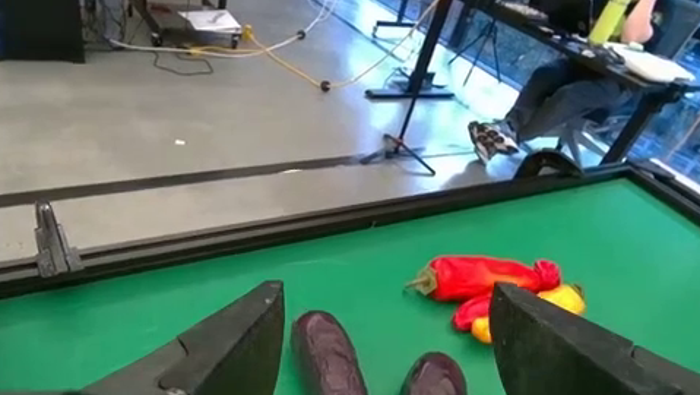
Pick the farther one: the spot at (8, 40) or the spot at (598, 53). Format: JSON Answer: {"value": "spot at (8, 40)"}
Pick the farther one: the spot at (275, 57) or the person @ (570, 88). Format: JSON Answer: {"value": "spot at (275, 57)"}
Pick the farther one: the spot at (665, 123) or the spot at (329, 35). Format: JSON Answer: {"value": "spot at (329, 35)"}
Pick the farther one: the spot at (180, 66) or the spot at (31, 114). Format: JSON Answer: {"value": "spot at (180, 66)"}
